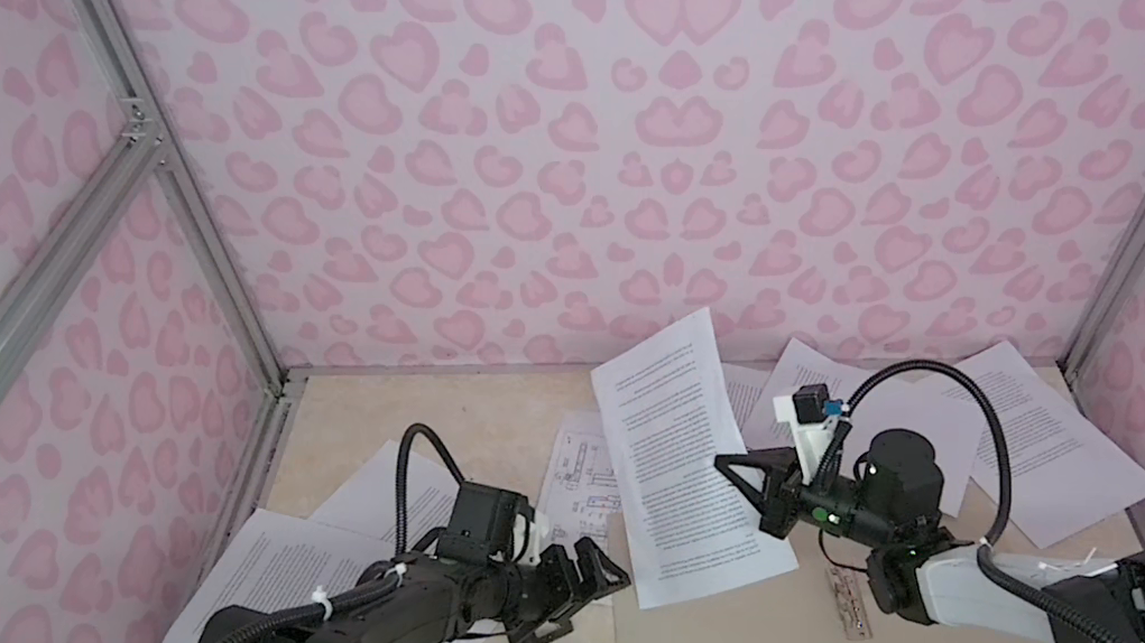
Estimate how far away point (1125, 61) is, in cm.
92.5
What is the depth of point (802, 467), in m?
0.81
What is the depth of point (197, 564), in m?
1.08
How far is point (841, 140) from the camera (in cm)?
100.1
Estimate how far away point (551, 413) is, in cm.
118.7
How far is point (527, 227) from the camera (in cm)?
109.4
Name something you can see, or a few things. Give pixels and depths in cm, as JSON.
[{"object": "diagonal aluminium frame bar", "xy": [101, 188], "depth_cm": 86.0}]
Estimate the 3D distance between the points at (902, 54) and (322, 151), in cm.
67.8
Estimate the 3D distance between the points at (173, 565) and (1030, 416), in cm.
114.1
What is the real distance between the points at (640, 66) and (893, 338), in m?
0.55
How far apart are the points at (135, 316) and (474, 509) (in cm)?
50.7
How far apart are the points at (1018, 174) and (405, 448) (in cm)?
80.3
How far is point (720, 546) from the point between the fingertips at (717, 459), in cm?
9.5
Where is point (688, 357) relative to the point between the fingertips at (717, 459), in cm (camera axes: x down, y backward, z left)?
-10.9, -1.8, 3.0
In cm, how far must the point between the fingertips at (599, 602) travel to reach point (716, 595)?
12.9
